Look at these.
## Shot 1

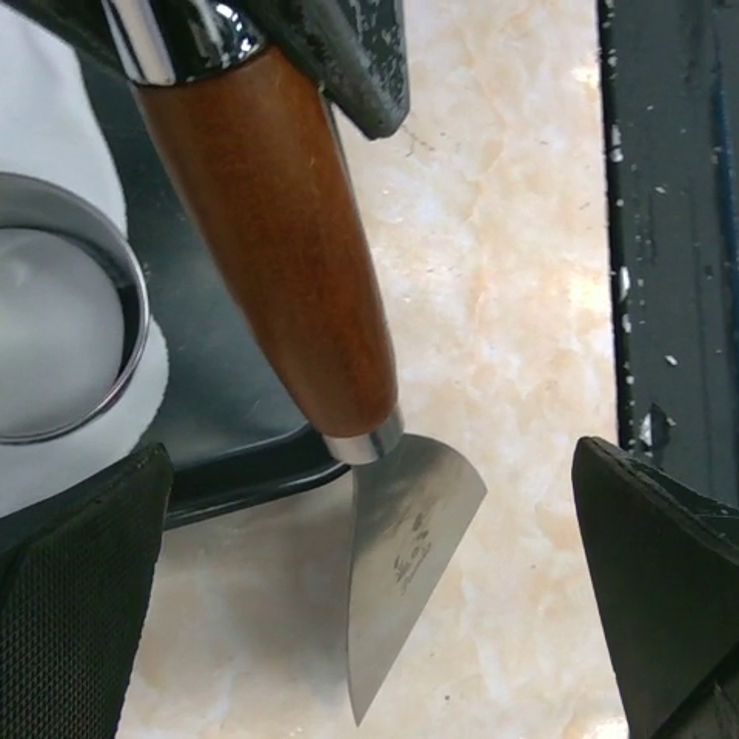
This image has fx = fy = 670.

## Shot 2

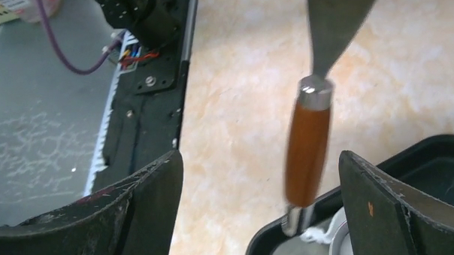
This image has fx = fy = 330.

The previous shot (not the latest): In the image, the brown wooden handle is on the left.
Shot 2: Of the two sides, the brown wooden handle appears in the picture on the right.
